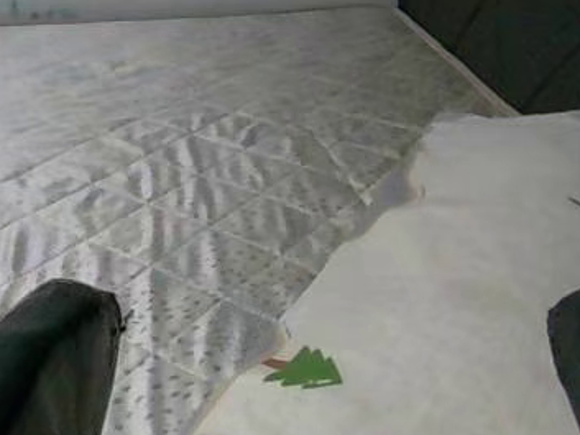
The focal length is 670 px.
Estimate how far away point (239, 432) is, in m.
0.396
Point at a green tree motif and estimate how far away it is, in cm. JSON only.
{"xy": [306, 366], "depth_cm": 41.5}
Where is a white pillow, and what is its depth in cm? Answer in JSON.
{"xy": [498, 401], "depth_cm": 37.5}
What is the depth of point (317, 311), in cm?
46.7
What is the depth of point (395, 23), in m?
1.290
